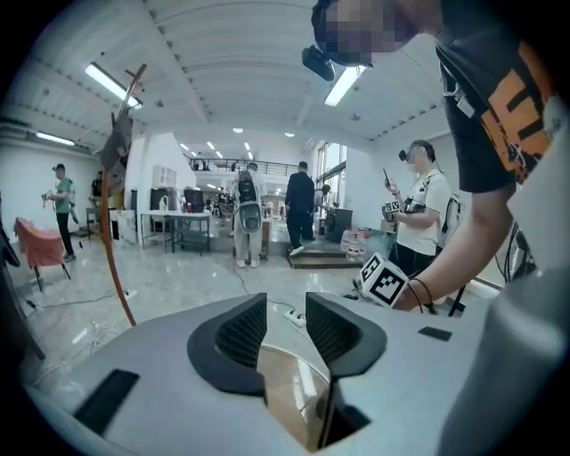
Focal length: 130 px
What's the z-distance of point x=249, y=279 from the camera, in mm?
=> 1747
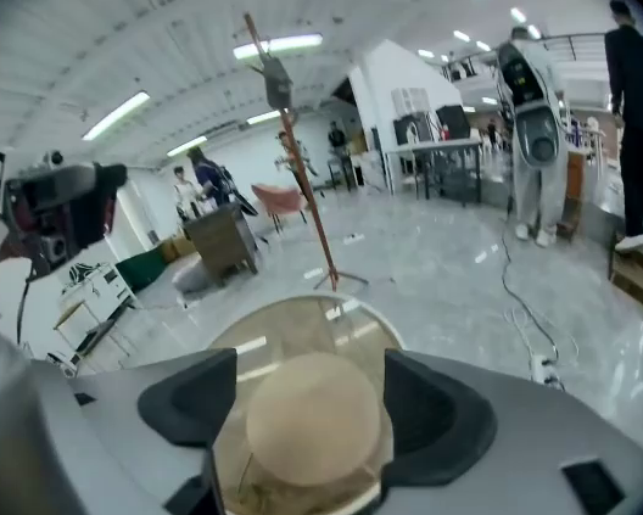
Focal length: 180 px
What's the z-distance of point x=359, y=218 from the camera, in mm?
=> 2501
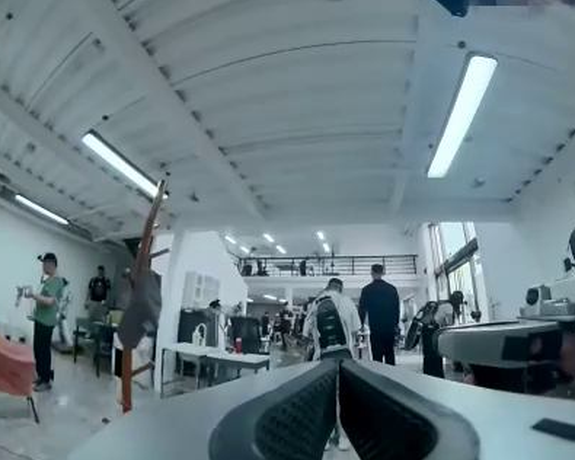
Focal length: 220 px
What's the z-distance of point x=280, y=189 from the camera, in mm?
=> 2985
